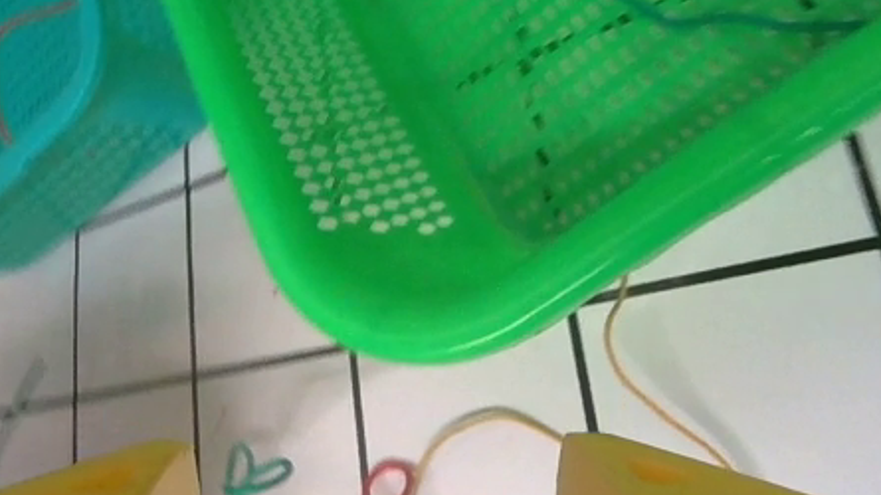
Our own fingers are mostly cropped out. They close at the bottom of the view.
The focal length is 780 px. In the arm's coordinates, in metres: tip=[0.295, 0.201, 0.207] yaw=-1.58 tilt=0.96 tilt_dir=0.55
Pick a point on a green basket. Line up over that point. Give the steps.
Green basket: at (519, 2)
Where the gripper would land: (755, 443)
Offset right in the image ~ -0.061 m
Offset up in the image ~ 0.172 m
Image right, in the arm's axes = (cos(yaw), sin(yaw)) = (cos(-1.58), sin(-1.58)) = (-0.009, -1.000)
Image up, in the arm's axes = (-sin(yaw), cos(yaw)) = (1.000, -0.009)
Move = offset right * image right + offset up * image up = -0.061 * (-0.009, -1.000) + 0.172 * (1.000, -0.009) = (0.173, 0.059) m
Goal = tip + move = (0.295, 0.201) + (0.173, 0.059) = (0.468, 0.260) m
Length of the move = sqrt(0.173**2 + 0.059**2) = 0.183 m
Lined up before the move (within 0.02 m)? 0.183 >= 0.02, so no
